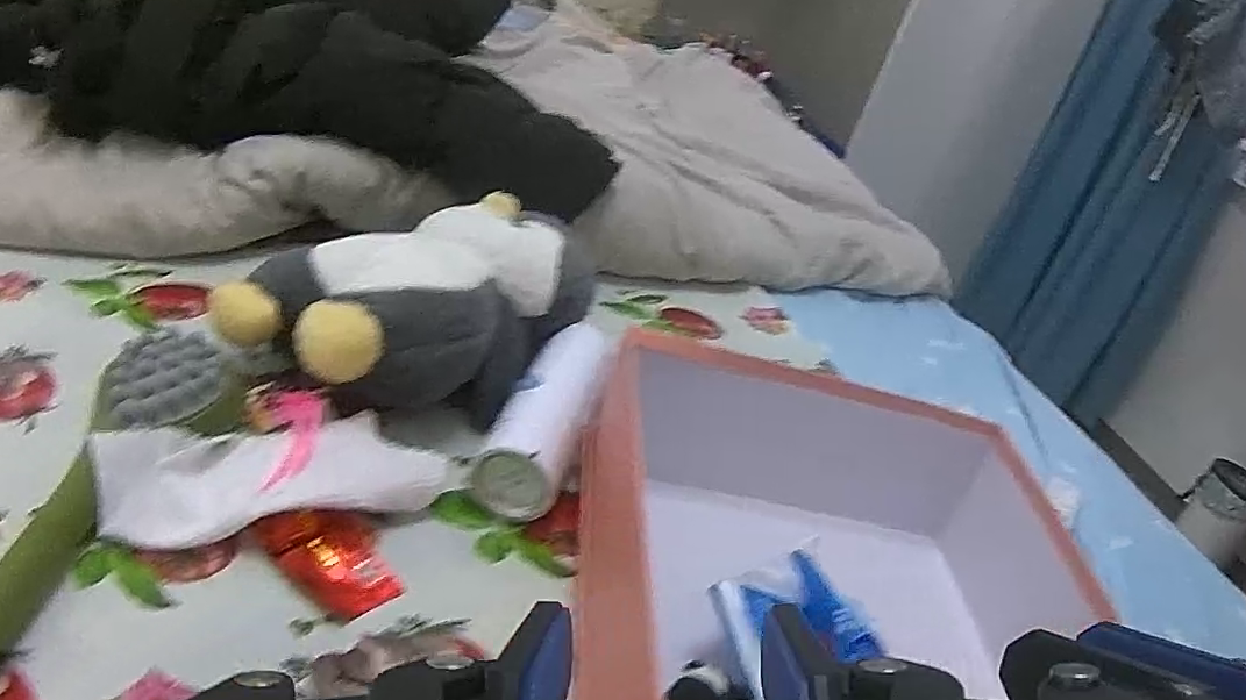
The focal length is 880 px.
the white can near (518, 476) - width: 5.4 centimetres
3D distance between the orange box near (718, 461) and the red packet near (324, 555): 29.9 centimetres
